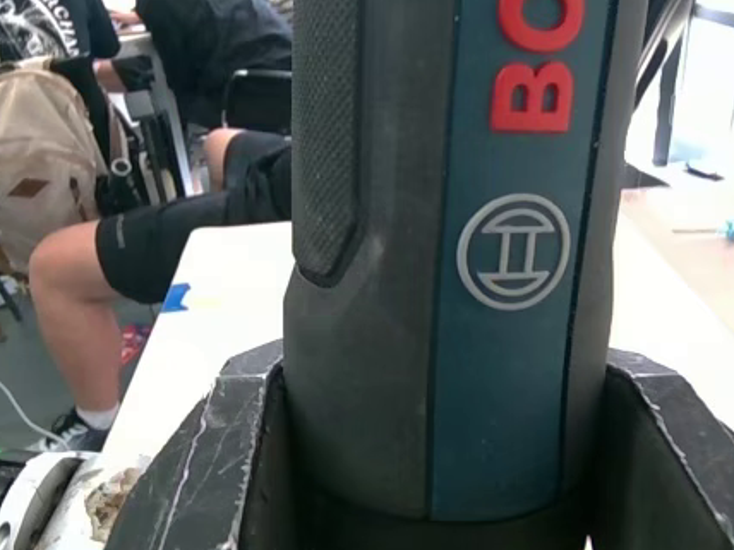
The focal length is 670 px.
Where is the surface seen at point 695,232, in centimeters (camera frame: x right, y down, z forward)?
(27.9, -3.6, 56.2)

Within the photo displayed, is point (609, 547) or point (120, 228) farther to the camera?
point (120, 228)

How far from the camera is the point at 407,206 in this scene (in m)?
0.062

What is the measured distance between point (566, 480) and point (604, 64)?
0.146 feet

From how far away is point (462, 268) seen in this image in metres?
0.063

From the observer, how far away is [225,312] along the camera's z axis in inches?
19.65

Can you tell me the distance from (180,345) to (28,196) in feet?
3.123

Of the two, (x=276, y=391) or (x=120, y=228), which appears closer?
(x=276, y=391)

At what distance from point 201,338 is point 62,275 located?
850mm

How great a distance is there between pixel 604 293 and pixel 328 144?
32 mm

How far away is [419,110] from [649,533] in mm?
48

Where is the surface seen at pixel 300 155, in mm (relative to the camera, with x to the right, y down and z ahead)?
(-6, -12, 69)

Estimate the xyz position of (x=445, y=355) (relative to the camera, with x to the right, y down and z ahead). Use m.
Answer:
(0.008, 0.008, 0.065)

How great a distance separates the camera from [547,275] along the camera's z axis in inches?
2.52

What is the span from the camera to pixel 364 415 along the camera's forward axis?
0.070 m

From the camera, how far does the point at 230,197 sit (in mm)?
1260

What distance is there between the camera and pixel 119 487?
0.757 ft

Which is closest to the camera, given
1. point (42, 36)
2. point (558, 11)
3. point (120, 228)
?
point (558, 11)

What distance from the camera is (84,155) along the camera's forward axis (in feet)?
4.203

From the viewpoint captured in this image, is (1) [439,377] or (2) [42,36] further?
(2) [42,36]

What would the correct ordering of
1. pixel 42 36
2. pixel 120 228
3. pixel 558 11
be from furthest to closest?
pixel 42 36 > pixel 120 228 > pixel 558 11

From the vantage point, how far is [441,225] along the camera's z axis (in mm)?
62
